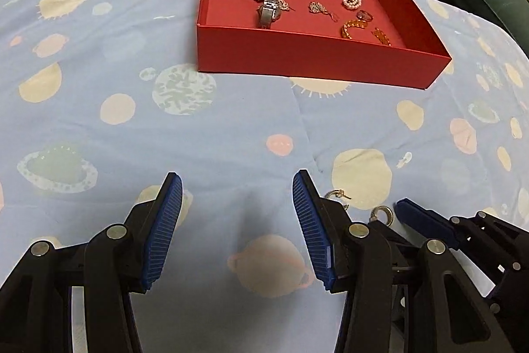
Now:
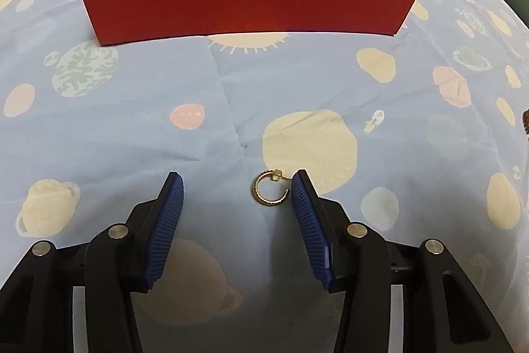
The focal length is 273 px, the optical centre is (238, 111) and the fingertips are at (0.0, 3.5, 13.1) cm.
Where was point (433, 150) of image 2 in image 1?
[444, 186]
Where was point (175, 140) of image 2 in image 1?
[270, 162]
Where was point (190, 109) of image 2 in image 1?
[281, 139]
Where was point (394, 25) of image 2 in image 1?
[427, 82]
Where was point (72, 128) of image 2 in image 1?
[181, 143]
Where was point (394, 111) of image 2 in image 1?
[419, 154]
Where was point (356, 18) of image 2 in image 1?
[400, 76]
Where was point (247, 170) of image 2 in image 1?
[321, 188]
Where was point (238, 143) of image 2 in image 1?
[316, 169]
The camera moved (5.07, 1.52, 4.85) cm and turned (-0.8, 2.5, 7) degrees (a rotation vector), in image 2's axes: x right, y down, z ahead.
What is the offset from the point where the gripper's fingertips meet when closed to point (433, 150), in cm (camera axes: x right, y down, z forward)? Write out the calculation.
Same point in image 1: (444, 186)
Lens distortion: too large to triangulate
Depth ≈ 14.2 cm
Right of the camera ≈ 12.6 cm
Down from the camera ≈ 2.5 cm
From the fingertips = (right, down, depth) - fingertips = (12.6, 2.5, 14.2) - (0.0, 3.5, 13.1) = (12.6, -1.0, 1.1) cm
Is that point where the fingertips would close? no
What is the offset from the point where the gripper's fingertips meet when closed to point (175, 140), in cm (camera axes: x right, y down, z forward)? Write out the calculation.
Same point in image 1: (270, 162)
Lens distortion: small
Without the rotation = (270, 162) rotated by (0.8, -2.5, -7) degrees = (264, 154)
Disparity in x = 264 - 175 = 89 px
Pixels from centre = 264 - 238 = 26 px
Depth = (focal length · move right - pixels from centre · move ahead) / disparity = (273 · 5.07 - 26 · 4.85) / 89 = (1384.11 - 126.1) / 89 = 1258.01 / 89 = 14.1 cm
Right of the camera = (x - centre x) · depth / focal length = (175 - 238) · 14.1 / 273 = -3.3 cm
Down from the camera = (y - centre y) · depth / focal length = (140 - 111) · 14.1 / 273 = 1.5 cm
From the fingertips = (right, down, depth) - fingertips = (-3.3, 1.5, 14.1) - (0.0, 3.5, 13.1) = (-3.3, -2.0, 1.0) cm
Is that point where the fingertips would close? maybe
